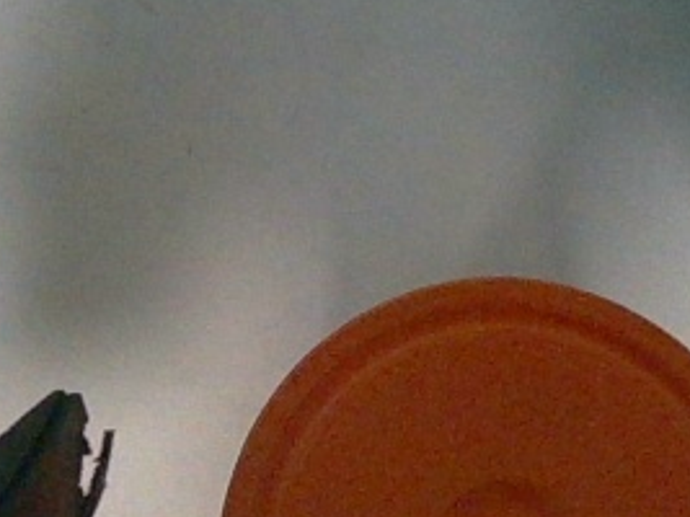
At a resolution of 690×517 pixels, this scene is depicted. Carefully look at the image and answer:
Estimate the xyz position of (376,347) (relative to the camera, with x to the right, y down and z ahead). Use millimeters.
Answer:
(3, 8, 90)

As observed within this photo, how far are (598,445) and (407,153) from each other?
9.9 centimetres

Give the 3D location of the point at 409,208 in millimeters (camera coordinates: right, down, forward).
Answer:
(11, -9, 177)

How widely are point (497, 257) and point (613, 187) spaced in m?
0.024

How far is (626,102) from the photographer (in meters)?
0.181

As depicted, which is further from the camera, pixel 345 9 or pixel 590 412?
pixel 345 9

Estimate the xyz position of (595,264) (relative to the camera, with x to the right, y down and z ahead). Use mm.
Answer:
(42, 1, 173)

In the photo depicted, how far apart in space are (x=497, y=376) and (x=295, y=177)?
95 mm

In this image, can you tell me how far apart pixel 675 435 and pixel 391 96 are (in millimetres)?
107

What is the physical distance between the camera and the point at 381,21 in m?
0.186

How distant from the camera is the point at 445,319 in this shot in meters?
0.091

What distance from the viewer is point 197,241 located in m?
0.176

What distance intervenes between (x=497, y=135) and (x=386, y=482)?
10.4cm

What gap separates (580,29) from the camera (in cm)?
18.5

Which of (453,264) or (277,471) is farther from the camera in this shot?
(453,264)

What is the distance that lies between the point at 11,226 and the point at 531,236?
8.8cm

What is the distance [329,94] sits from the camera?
0.599ft

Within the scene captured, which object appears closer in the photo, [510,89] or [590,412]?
[590,412]

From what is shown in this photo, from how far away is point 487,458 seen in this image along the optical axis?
87mm

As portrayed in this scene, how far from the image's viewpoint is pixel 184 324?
17.2 cm

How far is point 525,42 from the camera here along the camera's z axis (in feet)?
0.605
